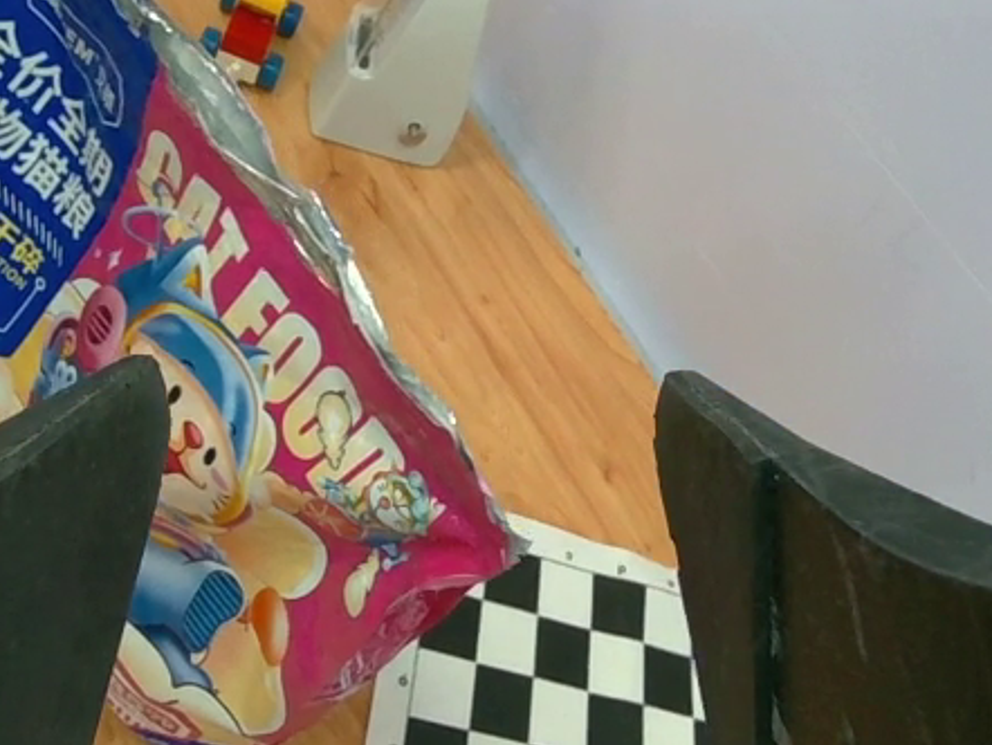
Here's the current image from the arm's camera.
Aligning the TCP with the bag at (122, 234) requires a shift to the left.
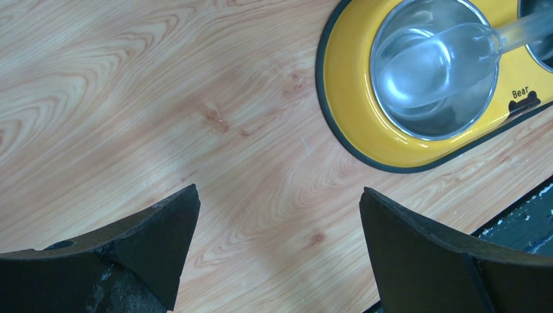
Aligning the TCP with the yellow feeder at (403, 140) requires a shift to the right.
